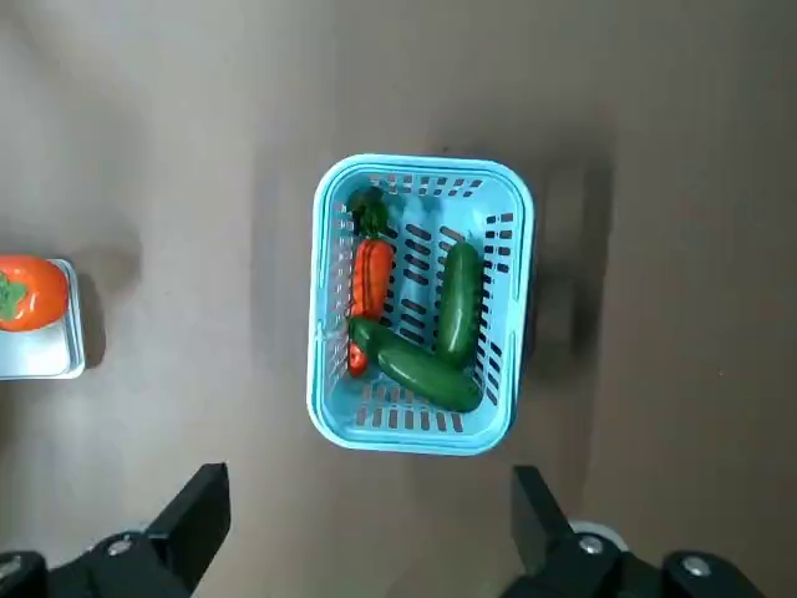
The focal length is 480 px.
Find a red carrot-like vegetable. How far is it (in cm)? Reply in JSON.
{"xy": [369, 212], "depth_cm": 55.3}
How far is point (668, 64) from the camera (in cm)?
55.8
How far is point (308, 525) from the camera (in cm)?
63.7
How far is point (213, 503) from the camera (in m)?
0.128
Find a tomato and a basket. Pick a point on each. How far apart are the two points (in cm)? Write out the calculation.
Tomato: pixel (34, 287), depth ~ 51.0 cm
Basket: pixel (443, 199), depth ~ 57.1 cm
Difference in the image plane ~ 45.4 cm
Depth difference = 57.1 - 51.0 = 6.1 cm
Total distance = sqrt(difference in the image plane**2 + depth difference**2) = sqrt(45.4**2 + 6.1**2) = 45.8 cm
